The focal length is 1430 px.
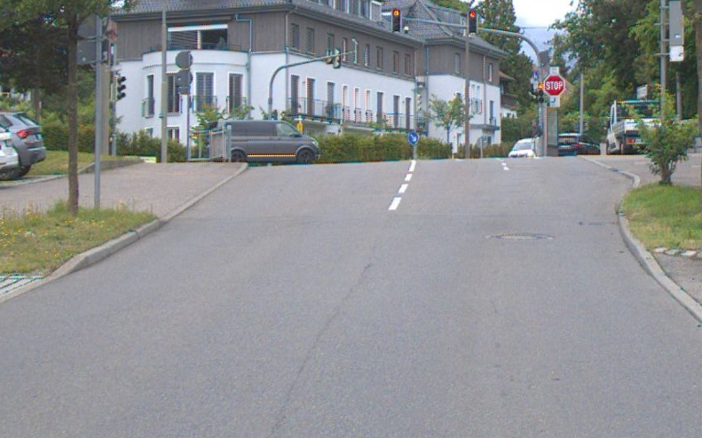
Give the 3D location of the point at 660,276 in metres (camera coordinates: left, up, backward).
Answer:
(-2.86, -0.51, -13.13)

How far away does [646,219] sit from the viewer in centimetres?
1833

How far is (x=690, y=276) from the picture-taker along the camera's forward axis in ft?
42.7

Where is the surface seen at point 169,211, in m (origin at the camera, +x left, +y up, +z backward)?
(2.89, 0.13, -23.38)

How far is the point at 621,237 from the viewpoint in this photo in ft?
56.1

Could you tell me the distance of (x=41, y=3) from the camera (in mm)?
17455

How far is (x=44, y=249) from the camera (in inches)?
631

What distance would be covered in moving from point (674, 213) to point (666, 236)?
286 centimetres

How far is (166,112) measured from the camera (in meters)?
72.1

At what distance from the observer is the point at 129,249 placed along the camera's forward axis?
673 inches

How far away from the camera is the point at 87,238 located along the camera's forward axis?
55.9 feet

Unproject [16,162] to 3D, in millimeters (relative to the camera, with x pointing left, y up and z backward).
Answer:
(6541, 1076, -28872)

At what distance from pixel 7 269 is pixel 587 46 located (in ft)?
194

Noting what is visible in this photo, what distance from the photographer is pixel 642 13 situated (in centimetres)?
6669
